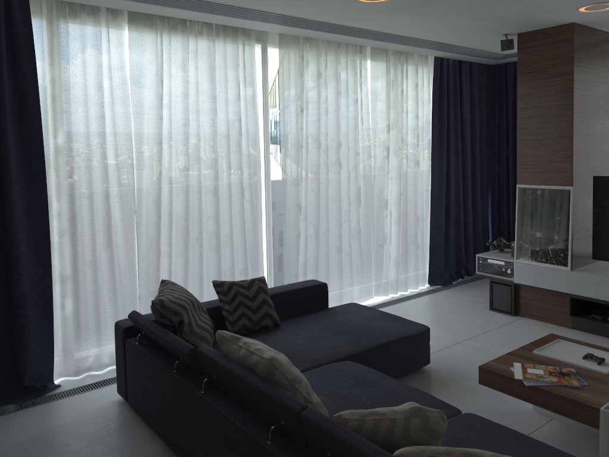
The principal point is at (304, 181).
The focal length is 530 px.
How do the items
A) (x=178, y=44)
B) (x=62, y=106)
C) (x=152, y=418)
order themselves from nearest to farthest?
(x=152, y=418), (x=62, y=106), (x=178, y=44)

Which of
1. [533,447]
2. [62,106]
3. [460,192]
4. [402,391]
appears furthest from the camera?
[460,192]

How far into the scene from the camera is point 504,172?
6407 mm

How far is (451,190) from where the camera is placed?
6.04m

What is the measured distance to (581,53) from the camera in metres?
4.39

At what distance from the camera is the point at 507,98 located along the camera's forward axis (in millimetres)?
6340

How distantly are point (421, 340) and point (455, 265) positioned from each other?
2.79 m

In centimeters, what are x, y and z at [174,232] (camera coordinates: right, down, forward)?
(-102, 40, 410)

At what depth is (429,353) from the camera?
145 inches

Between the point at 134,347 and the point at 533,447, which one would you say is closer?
the point at 533,447

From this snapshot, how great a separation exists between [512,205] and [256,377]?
4952mm

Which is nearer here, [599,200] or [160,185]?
[160,185]

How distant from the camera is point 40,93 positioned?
3460mm

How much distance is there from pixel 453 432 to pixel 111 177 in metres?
2.77

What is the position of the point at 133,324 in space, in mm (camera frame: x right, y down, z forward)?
(-1052, 880, 3233)

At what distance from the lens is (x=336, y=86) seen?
16.2 ft

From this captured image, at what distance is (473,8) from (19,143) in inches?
127

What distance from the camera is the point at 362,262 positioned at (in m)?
5.20

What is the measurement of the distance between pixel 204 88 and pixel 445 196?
3.19 meters

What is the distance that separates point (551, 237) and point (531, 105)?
1160mm

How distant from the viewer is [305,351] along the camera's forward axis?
10.5 ft

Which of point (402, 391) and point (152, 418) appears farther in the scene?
point (152, 418)

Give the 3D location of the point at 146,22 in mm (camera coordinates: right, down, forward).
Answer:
(-1171, -1172, 3880)
